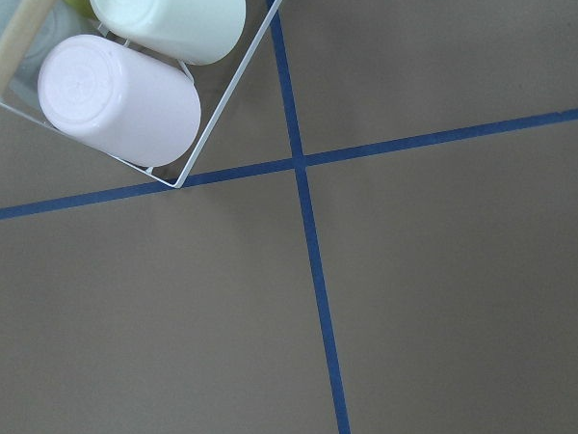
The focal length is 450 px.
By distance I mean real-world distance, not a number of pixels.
| point-to-point distance the spot at pixel (x=81, y=47)–the spot at pixel (x=2, y=76) | 1.7 inches |
| lens-to-spot at pixel (x=472, y=367) distance | 15.3 inches |
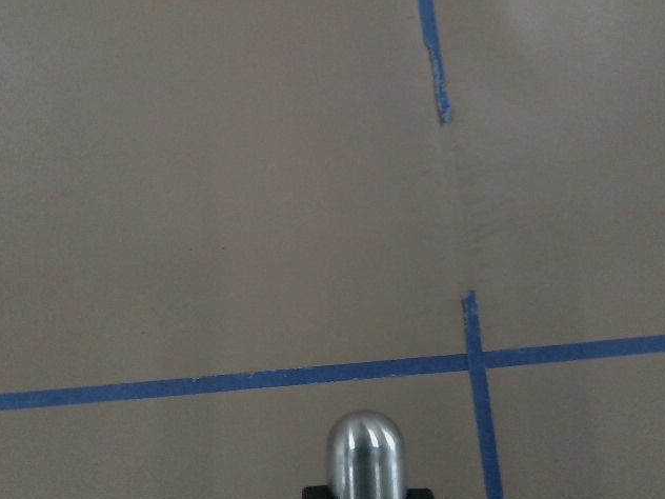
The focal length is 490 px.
| point-to-point distance the spot at pixel (x=286, y=202)–the spot at pixel (x=72, y=130) | 5.9 inches |
| lens-to-spot at pixel (x=605, y=388) distance | 11.1 inches |
